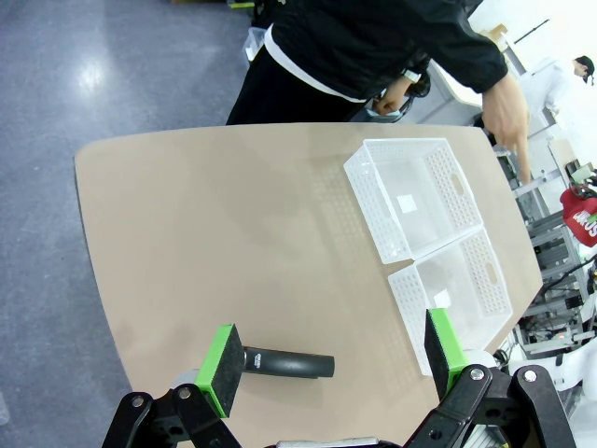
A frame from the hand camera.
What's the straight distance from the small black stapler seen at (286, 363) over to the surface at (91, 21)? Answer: 1969 mm
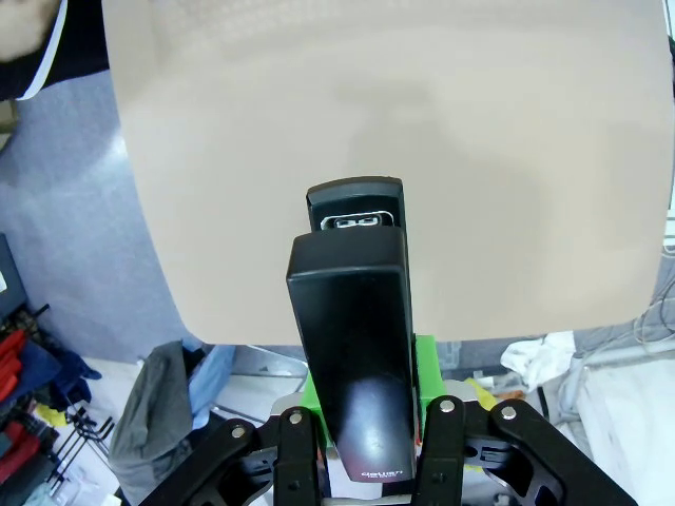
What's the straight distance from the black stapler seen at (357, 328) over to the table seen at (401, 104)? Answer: 282 mm
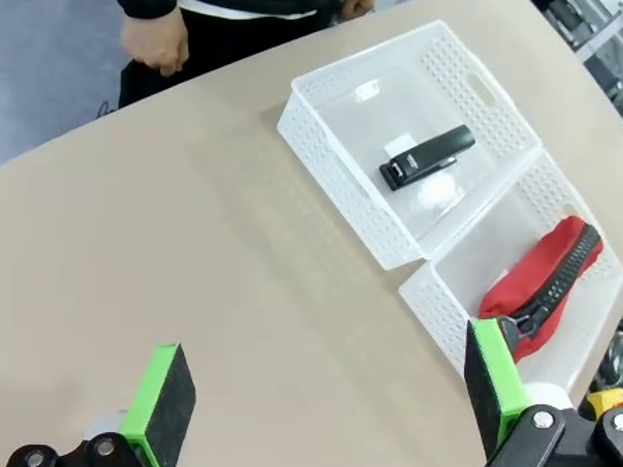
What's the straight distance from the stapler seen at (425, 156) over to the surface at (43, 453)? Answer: 516 mm
